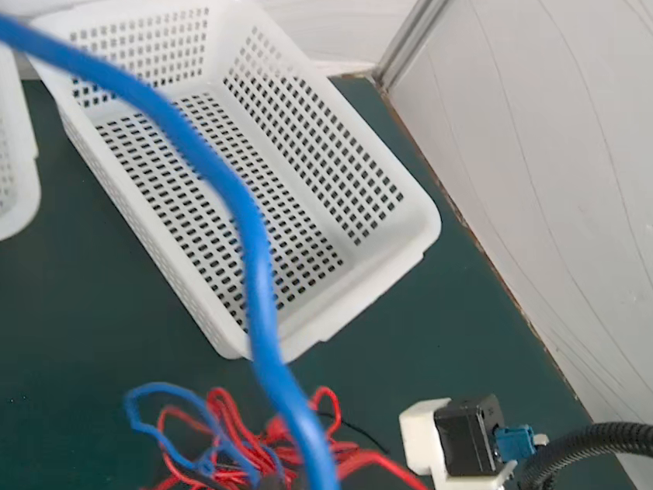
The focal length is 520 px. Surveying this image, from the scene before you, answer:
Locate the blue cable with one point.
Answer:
(261, 263)

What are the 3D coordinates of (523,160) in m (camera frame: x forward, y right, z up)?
(0.692, 0.249, 0.104)

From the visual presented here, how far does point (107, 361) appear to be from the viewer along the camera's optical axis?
409 millimetres

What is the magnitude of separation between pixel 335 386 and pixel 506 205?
0.368m

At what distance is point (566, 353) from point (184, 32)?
23.10 inches

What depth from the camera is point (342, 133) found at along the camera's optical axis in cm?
54.7

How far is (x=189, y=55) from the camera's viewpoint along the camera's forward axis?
0.568 metres

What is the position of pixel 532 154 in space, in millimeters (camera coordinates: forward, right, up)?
(682, 256, 109)

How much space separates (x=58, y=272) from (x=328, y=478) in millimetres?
415

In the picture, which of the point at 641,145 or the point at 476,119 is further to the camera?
the point at 476,119

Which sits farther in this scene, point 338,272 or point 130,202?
point 338,272

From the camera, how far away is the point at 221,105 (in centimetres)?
60.5

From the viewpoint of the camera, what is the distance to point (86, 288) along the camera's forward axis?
429mm

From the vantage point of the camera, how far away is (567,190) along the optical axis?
656 mm

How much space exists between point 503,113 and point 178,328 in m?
0.495

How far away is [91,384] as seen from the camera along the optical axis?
39.5 cm

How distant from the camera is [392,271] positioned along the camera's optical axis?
0.452 m

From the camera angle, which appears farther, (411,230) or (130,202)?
(411,230)
